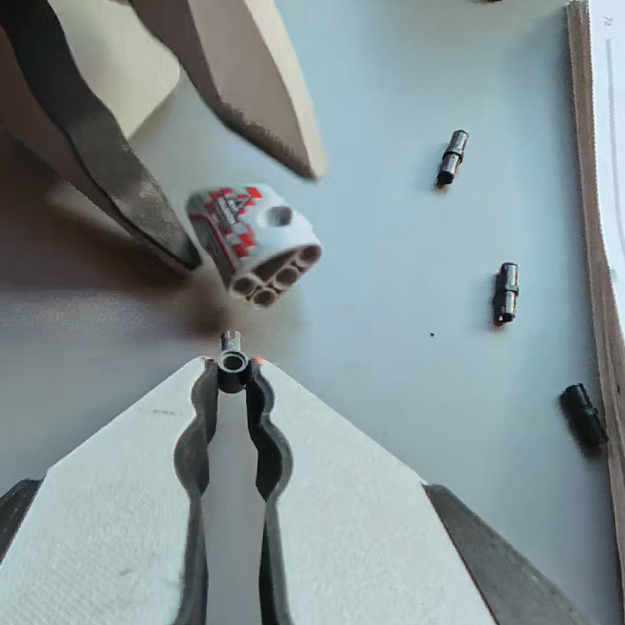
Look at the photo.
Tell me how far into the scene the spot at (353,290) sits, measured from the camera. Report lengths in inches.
about 7.0 inches
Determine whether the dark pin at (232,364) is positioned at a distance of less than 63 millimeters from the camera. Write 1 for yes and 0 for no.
0
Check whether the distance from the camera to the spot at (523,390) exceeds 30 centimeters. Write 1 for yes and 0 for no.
0
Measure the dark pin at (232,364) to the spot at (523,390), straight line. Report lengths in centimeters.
about 7.9 centimeters
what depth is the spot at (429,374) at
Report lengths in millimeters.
about 169 millimeters
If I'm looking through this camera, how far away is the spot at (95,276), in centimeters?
about 17.1 centimeters
